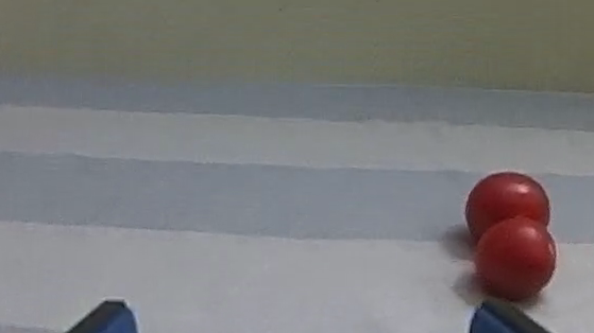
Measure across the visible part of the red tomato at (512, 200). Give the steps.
Real size ≈ 2.9 cm
Opposite edges: (466, 212), (545, 192)
Apparent size = √((545 - 466)² + (212 - 192)²) = 81 px
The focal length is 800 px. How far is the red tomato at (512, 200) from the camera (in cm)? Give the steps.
Depth = focal length · real size / apparent size = 800 · 2.9 / 81 = 28.6 cm
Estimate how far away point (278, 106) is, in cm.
41.3
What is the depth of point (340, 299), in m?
0.26
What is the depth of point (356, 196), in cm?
31.9
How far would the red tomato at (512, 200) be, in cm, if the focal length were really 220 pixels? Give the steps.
Depth = focal length · real size / apparent size = 220 · 2.9 / 81 = 7.9 cm
